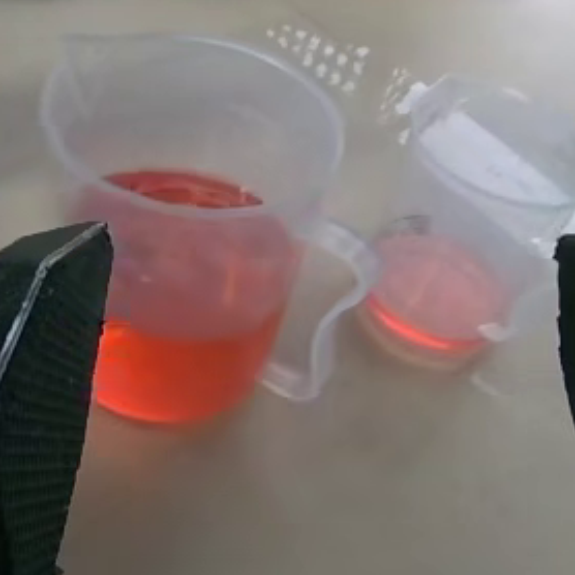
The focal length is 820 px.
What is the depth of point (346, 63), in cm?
47.5
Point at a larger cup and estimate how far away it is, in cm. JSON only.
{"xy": [224, 143], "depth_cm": 30.1}
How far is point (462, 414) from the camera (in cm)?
30.6
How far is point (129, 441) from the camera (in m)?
0.273
